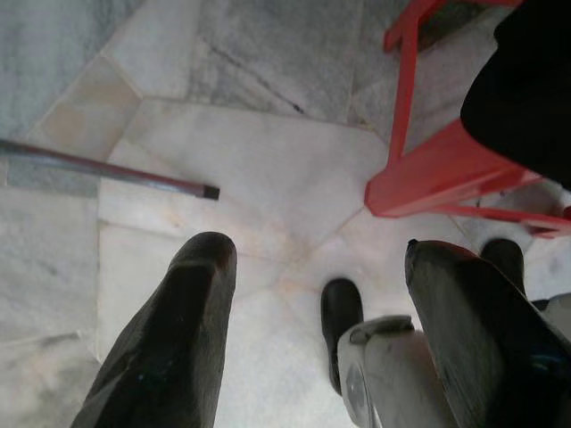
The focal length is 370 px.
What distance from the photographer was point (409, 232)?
25.12 inches

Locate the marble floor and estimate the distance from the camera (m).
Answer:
(224, 178), 0.649 m

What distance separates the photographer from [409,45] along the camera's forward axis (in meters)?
0.516

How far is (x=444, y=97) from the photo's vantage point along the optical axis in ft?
2.111

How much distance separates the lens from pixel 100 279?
648mm

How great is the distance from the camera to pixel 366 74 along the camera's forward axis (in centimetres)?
64.7

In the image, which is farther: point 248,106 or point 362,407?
point 248,106

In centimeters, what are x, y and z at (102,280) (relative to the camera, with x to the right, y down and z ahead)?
(-33.7, 11.9, 64.7)

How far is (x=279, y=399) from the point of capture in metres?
0.631

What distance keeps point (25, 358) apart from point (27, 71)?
524 mm

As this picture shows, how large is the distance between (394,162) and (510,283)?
46.3 cm

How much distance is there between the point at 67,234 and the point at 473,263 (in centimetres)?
72.5

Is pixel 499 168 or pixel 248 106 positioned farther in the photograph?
pixel 248 106

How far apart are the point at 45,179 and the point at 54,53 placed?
0.235m

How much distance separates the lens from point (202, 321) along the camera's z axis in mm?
63

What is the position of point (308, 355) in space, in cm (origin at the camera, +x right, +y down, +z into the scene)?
(3.4, 24.8, 63.3)

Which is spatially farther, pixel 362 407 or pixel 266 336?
pixel 266 336

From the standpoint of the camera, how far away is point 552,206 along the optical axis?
629 mm
